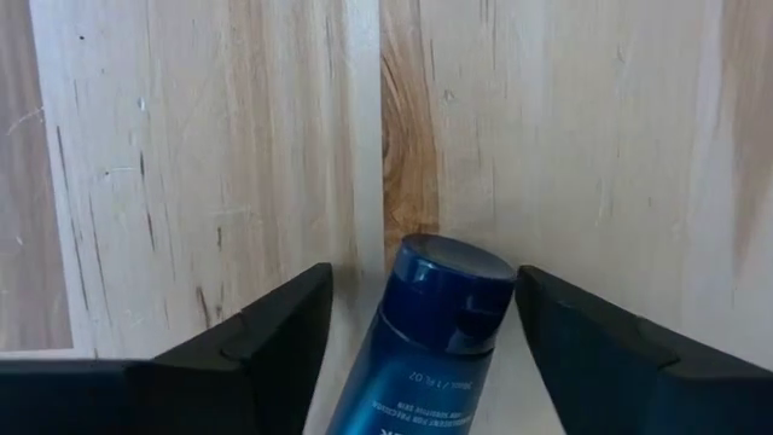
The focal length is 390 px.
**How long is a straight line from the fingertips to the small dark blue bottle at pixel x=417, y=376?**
Around 1.0 in, I'd say.

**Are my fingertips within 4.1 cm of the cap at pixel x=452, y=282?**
Yep

